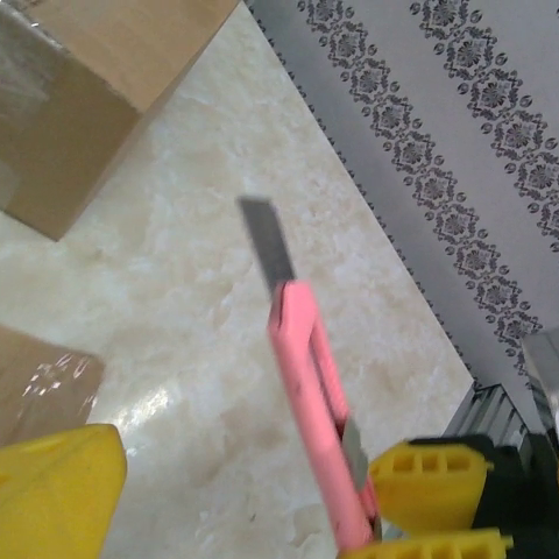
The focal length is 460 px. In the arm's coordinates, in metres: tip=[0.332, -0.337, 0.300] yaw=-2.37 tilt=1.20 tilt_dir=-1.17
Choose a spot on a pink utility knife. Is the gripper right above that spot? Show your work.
Pink utility knife: at (328, 431)
Going straight down, the gripper lands at: (13, 536)
Gap right in the picture ≈ 0.030 m
Gap up in the picture ≈ 0.018 m
Picture right, in the arm's axes = (cos(yaw), sin(yaw)) = (cos(-2.37), sin(-2.37)) = (-0.717, -0.697)
Picture up, in the arm's axes = (-sin(yaw), cos(yaw)) = (0.697, -0.717)
Move = gap right × picture right + gap up × picture up = 0.030 × (-0.717, -0.697) + 0.018 × (0.697, -0.717) = (-0.009, -0.034) m
Target = tip + move = (0.332, -0.337) + (-0.009, -0.034) = (0.323, -0.371) m
Distance to move = √((-0.009)² + (-0.034)²) = 0.035 m
Lined up (within 0.02 m)? 0.035 ≥ 0.02, so no
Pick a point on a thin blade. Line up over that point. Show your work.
Thin blade: at (274, 256)
Going straight down, the gripper lands at: (13, 536)
Gap right in the picture ≈ -0.011 m (measured in the arm's xy plane; from this camera angle, the point appears right of the landing spot)
Gap up in the picture ≈ 0.054 m
Picture right, in the arm's axes = (cos(yaw), sin(yaw)) = (cos(-2.37), sin(-2.37)) = (-0.717, -0.697)
Picture up, in the arm's axes = (-sin(yaw), cos(yaw)) = (0.697, -0.717)
Move = gap right × picture right + gap up × picture up = -0.011 × (-0.717, -0.697) + 0.054 × (0.697, -0.717) = (0.046, -0.031) m
Target = tip + move = (0.332, -0.337) + (0.046, -0.031) = (0.378, -0.368) m
Distance to move = √(0.046² + (-0.031)²) = 0.055 m
Lined up before moving (within 0.02 m)? 0.055 ≥ 0.02, so no
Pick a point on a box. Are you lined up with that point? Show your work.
Box: at (72, 75)
Going straight down, the gripper lands at: (13, 536)
Gap right in the picture ≈ -0.078 m (measured in the arm's xy plane; from this camera angle, the point appears right of the landing spot)
Gap up in the picture ≈ 0.193 m
Picture right, in the arm's axes = (cos(yaw), sin(yaw)) = (cos(-2.37), sin(-2.37)) = (-0.717, -0.697)
Picture up, in the arm's axes = (-sin(yaw), cos(yaw)) = (0.697, -0.717)
Move = gap right × picture right + gap up × picture up = -0.078 × (-0.717, -0.697) + 0.193 × (0.697, -0.717) = (0.190, -0.084) m
Target = tip + move = (0.332, -0.337) + (0.190, -0.084) = (0.522, -0.421) m
Distance to move = √(0.190² + (-0.084)²) = 0.208 m
Lined up (within 0.02 m)? 0.208 ≥ 0.02, so no
